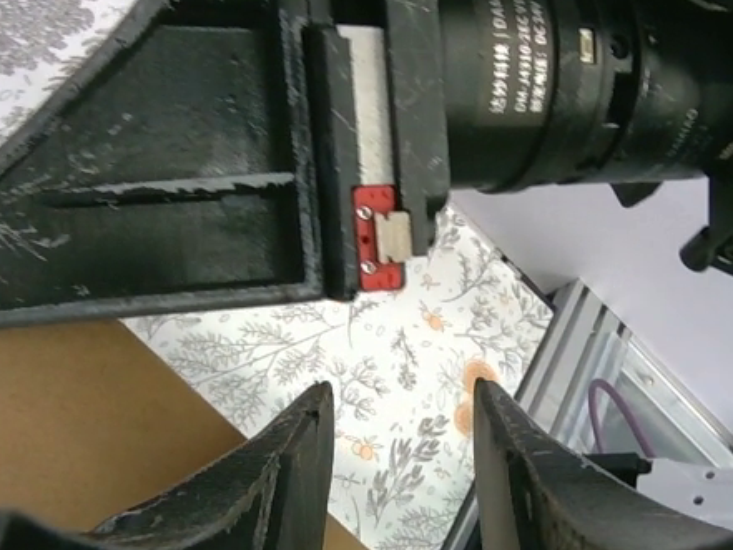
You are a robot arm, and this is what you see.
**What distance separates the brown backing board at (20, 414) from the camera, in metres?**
0.128 m

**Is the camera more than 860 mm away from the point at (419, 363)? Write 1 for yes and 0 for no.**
0

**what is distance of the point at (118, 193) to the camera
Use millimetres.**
125 mm

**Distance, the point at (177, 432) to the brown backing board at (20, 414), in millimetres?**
29 mm

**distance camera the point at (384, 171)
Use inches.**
4.8 in

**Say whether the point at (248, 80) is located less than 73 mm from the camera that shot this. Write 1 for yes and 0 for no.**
0

